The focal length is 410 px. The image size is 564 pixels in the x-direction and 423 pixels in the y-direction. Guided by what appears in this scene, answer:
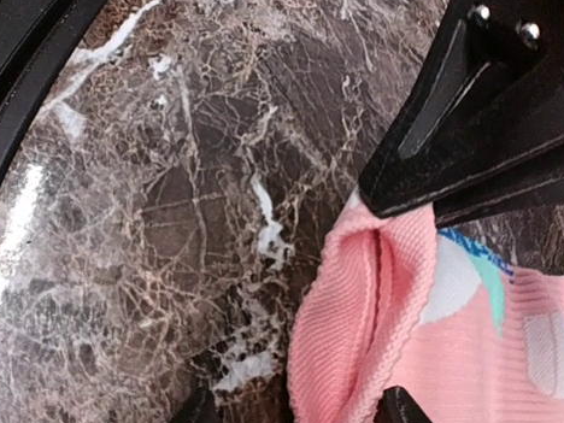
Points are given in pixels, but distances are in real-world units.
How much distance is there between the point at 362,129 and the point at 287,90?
37mm

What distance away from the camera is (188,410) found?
3.21 inches

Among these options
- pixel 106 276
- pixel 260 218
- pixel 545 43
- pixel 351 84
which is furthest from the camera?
pixel 351 84

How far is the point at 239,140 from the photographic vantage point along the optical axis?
14.3 cm

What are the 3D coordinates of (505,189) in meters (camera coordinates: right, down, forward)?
(0.059, -0.005, 0.097)

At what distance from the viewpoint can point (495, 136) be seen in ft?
0.281

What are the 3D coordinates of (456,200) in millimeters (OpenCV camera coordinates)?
(47, -3, 104)

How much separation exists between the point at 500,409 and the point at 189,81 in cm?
17.5

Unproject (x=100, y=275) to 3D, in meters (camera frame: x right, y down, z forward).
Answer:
(-0.049, 0.017, 0.104)

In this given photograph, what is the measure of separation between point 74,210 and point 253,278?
0.057 metres

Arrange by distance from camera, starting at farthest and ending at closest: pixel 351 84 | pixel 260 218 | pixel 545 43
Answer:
pixel 351 84
pixel 260 218
pixel 545 43

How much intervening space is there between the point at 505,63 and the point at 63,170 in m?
0.136

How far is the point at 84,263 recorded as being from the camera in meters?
0.103

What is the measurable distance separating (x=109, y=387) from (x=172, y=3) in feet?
0.487

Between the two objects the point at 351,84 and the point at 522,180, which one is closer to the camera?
the point at 522,180

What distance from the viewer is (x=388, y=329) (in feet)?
0.297

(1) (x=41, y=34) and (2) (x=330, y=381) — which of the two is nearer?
(2) (x=330, y=381)

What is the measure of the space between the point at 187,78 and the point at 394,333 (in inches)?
4.40

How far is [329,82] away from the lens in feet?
0.585

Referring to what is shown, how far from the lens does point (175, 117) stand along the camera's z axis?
13.5 cm

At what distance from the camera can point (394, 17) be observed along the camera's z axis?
0.237 m

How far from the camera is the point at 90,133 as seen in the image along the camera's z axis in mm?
119

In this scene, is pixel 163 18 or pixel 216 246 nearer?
pixel 216 246
